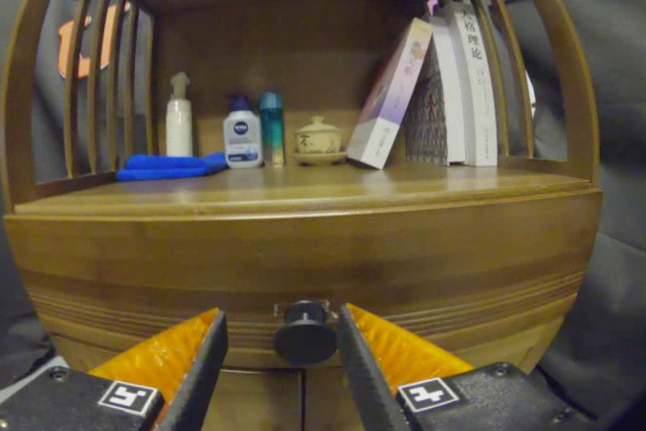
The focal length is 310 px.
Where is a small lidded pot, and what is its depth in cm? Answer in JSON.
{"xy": [320, 137], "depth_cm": 43.4}
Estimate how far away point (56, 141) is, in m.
0.850
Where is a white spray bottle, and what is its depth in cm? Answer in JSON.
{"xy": [178, 117], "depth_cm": 48.0}
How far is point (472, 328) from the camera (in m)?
0.180
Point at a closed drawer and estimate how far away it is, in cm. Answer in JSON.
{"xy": [197, 266], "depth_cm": 18.6}
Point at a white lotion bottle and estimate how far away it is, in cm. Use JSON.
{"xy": [242, 139], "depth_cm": 48.2}
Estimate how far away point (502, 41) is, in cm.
26.4
